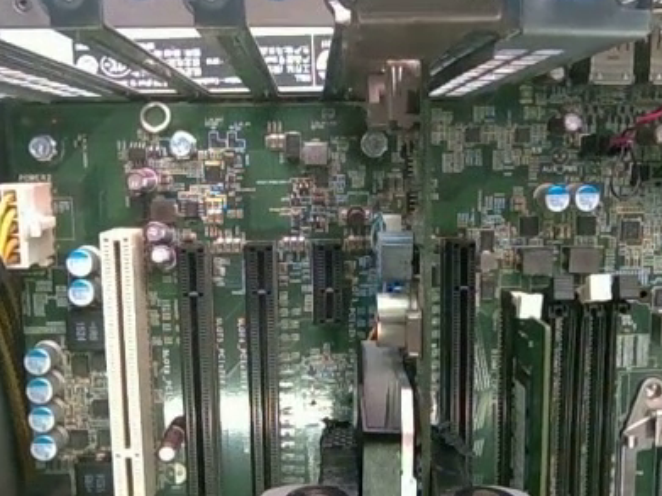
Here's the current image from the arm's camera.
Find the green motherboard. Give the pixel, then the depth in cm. (275, 163), 21 cm
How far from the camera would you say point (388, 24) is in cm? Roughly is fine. Roughly 9 cm.
